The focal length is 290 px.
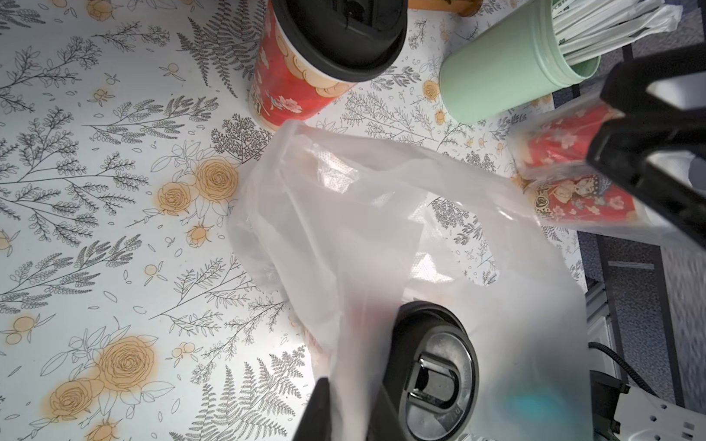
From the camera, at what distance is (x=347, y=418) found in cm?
8.1

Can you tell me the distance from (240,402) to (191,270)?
0.449ft

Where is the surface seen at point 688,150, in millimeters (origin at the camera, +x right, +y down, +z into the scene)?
(140, -27, 127)

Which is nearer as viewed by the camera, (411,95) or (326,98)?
(326,98)

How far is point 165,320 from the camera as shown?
262 millimetres

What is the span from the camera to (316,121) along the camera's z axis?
34.2cm

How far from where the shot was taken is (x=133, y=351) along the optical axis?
0.249 metres

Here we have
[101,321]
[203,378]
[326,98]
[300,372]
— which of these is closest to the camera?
[326,98]

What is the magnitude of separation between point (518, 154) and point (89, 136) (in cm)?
57.1

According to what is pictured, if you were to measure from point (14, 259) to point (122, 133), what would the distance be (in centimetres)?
12.1

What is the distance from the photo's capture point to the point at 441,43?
44.4 cm

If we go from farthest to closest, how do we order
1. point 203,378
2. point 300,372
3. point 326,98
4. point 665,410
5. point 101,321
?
point 665,410 > point 300,372 > point 203,378 > point 101,321 > point 326,98

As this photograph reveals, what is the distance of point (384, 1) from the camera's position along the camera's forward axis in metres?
0.168

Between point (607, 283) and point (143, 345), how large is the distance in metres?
0.849

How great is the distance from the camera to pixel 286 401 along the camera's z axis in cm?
31.3

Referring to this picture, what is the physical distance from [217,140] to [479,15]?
1.519 ft

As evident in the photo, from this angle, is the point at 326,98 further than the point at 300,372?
No

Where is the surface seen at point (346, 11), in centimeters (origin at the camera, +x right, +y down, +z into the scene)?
(-0.3, -10.3, 15.5)

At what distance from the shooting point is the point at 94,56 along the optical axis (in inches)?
9.57

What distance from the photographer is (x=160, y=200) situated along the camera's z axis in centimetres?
26.3

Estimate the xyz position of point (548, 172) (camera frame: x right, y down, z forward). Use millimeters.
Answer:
(313, -73, 481)

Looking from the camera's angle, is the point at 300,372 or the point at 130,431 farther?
the point at 300,372

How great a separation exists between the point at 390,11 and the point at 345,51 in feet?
0.118
